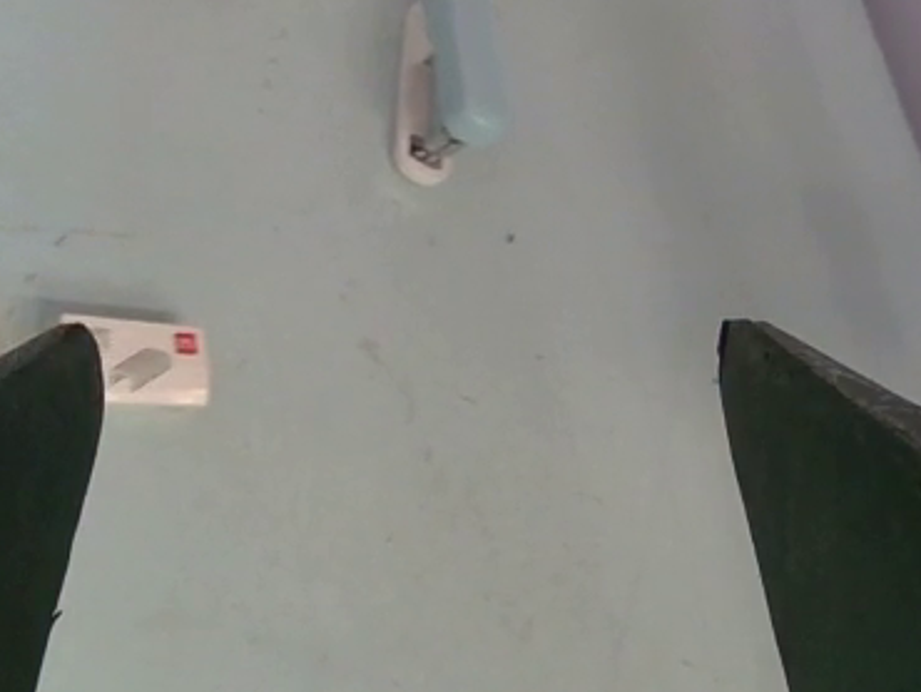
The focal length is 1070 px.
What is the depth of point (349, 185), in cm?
48.9
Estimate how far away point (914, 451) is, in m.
0.094
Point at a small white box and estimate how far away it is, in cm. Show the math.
Pixel: (153, 354)
Edge pixels: (132, 405), (135, 323)
Size in pixels = √((135 - 132)² + (405 - 323)²) = 82 px
Physical size ≈ 2.9 cm
Distance from the camera = focal length × physical size / size in pixels = 1070 × 2.9 / 82 = 37.8 cm
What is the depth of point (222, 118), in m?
0.460
